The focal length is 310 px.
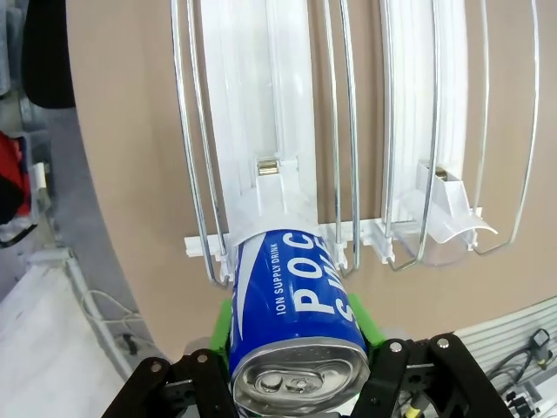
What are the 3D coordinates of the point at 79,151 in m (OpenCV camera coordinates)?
(-0.814, -0.290, 1.043)

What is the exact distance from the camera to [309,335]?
9.4 cm

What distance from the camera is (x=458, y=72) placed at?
0.594 ft

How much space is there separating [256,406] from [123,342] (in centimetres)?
171.3

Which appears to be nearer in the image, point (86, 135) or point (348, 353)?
point (348, 353)

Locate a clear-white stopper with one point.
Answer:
(444, 208)

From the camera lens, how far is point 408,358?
94 millimetres

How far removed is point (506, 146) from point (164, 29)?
27.4 centimetres

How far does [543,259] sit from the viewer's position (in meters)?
0.277

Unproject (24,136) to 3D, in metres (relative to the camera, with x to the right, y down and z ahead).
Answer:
(-0.976, -0.334, 0.859)

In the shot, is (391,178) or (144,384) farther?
(391,178)

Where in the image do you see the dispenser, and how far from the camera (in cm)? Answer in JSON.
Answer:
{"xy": [260, 113], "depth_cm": 18.9}

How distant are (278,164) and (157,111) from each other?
0.292ft

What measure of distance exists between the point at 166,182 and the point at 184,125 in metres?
0.043

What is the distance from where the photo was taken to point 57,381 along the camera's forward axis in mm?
1028

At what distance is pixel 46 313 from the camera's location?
3.515ft

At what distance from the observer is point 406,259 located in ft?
0.843

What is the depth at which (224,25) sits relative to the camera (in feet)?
0.532

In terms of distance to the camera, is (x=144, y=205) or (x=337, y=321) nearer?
(x=337, y=321)
